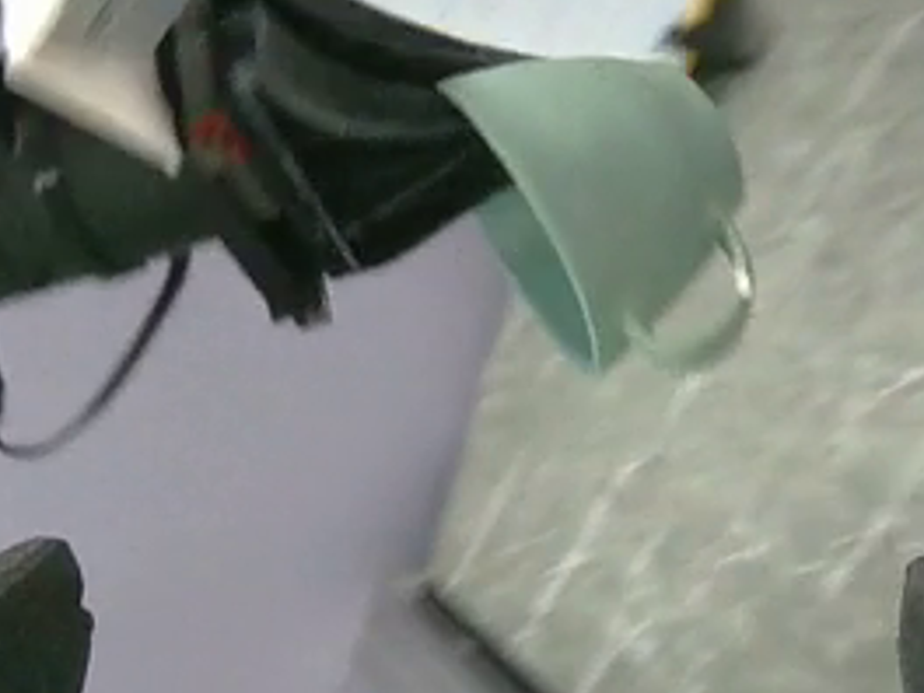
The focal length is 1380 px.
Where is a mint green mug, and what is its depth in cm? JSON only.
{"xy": [624, 162], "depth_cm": 34.4}
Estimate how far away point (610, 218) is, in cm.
34.0
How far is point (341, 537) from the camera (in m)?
0.826
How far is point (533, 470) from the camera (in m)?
0.735
